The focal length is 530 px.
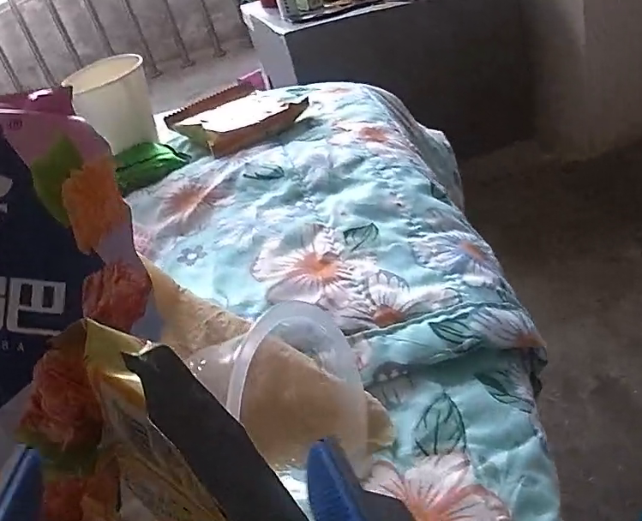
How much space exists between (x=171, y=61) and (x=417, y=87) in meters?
1.488

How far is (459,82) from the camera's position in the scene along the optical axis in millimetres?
1142

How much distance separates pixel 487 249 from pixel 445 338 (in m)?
0.090

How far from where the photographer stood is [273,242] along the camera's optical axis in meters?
0.305

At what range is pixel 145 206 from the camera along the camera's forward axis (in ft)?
1.181

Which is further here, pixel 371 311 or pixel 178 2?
pixel 178 2

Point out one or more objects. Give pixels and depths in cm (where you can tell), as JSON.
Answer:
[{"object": "white paper cup", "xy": [113, 96], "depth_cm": 39.2}, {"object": "clear plastic cup", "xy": [297, 349]}, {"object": "yellow snack packet", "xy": [203, 469], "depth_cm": 11.1}]

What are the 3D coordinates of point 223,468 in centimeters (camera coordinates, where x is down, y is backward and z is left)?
(4.7, -11.1, 2.1)

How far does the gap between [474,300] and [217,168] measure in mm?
209

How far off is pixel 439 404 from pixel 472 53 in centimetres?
108.0

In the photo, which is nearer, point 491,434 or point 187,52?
point 491,434

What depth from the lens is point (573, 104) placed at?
1.172m

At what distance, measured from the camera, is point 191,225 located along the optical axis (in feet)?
1.097

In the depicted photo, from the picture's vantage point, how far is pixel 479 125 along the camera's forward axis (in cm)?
122.9

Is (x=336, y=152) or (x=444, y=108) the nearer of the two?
(x=336, y=152)

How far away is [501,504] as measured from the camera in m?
0.187

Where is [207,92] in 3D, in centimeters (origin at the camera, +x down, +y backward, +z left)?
(-64.3, -190.0, 40.1)

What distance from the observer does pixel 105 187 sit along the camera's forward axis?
178mm
